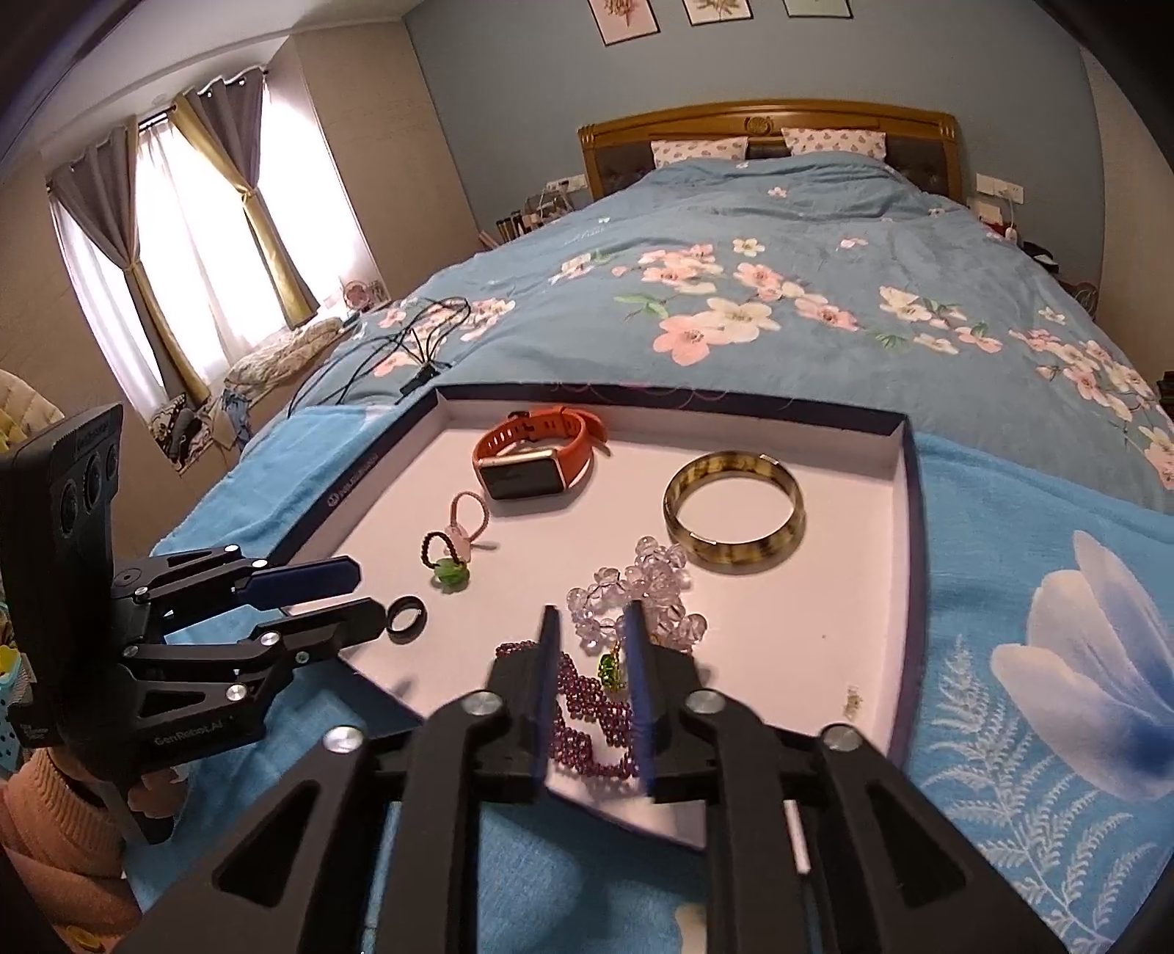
Question: With the gripper opened to 3.8 cm, will the orange smartwatch fit between the fingers?
Answer: No.

Question: checking depth order, the green bead at (450, 571) or the wooden headboard nearer the camera?
Answer: The green bead sits closer.

Question: What's the 3D distance the green bead at (450, 571) to the orange smartwatch at (511, 475)? A rough figure will do.
Answer: Approximately 6 cm.

Question: So how far away from us is the orange smartwatch in this picture? A rough figure will do.
Answer: Roughly 22 cm from the viewpoint.

